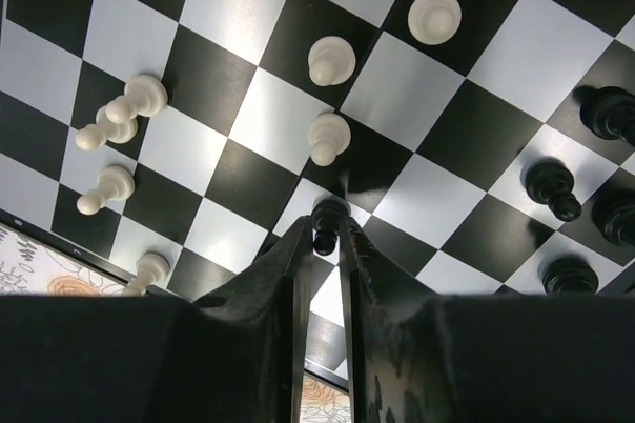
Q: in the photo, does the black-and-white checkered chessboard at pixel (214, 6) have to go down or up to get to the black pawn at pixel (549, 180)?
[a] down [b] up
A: [a] down
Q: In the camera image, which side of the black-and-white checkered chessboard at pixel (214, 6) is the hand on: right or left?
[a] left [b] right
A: [b] right
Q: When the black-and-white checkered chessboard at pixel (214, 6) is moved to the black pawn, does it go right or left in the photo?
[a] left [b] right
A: [b] right
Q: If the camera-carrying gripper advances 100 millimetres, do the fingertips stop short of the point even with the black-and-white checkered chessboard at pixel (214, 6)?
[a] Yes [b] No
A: [b] No
